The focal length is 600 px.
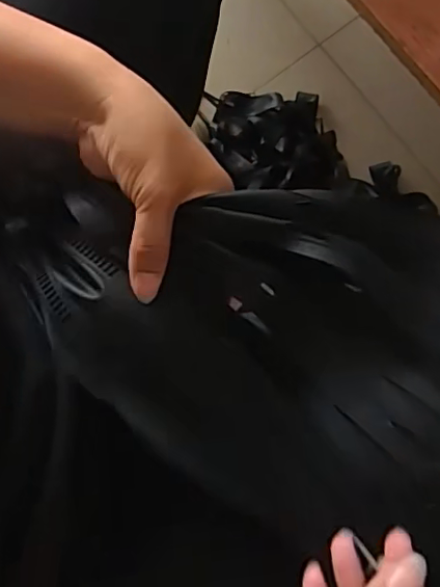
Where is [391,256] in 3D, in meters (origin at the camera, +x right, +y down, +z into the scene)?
(0.106, -0.024, 0.364)

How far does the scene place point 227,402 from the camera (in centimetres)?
36.5

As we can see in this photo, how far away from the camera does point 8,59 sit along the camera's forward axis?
0.315 m

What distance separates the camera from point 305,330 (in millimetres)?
361

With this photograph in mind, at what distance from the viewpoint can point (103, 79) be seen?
0.315m

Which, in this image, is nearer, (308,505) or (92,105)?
(92,105)

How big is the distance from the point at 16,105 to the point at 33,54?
30 mm

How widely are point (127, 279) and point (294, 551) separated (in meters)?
0.177

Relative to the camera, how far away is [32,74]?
316mm

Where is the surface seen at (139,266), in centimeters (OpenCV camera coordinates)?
(-4.4, -1.7, 33.6)

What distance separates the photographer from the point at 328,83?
0.827 metres

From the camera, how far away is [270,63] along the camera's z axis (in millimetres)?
842

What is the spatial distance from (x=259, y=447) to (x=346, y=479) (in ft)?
0.168

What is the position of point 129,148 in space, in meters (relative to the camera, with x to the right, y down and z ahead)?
(-0.049, -0.079, 0.315)

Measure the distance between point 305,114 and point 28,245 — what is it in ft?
1.715

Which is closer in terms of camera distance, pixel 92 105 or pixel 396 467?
pixel 92 105

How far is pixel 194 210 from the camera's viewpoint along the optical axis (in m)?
0.340

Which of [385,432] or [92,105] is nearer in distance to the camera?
[92,105]

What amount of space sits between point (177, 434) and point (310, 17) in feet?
2.250

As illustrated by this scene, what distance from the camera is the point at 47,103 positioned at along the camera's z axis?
1.062ft

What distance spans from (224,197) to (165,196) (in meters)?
0.040
